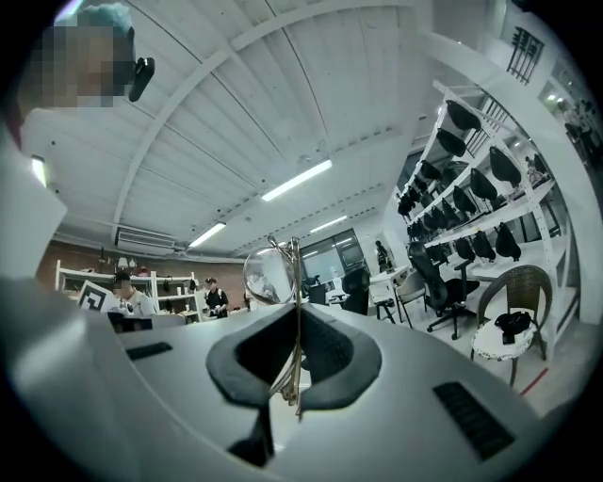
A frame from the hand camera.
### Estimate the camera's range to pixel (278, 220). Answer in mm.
It's 3872 mm away.

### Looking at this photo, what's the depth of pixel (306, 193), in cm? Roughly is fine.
I'd say 303 cm.

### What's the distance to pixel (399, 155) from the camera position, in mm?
Close to 2380 mm.

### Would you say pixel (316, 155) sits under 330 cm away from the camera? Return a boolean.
true

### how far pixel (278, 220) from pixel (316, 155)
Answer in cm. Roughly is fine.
approx 215 cm

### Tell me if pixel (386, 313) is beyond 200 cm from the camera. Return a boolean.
false

